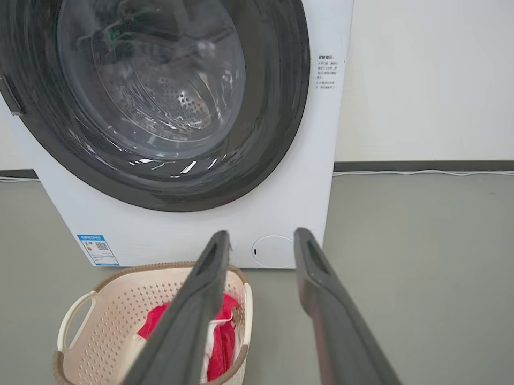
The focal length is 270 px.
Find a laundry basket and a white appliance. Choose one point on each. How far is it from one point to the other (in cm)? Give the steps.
Laundry basket: at (142, 286), depth ≈ 54.4 cm
White appliance: at (170, 95), depth ≈ 46.6 cm
Offset across the image ≈ 37.6 cm
Depth offset = 54.4 − 46.6 = 7.8 cm
Total distance = √(offset across the image² + depth offset²) = √(37.6² + 7.8²) = 38.4 cm
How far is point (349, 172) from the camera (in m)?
0.995
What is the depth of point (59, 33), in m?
0.394
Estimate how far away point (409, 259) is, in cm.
66.2
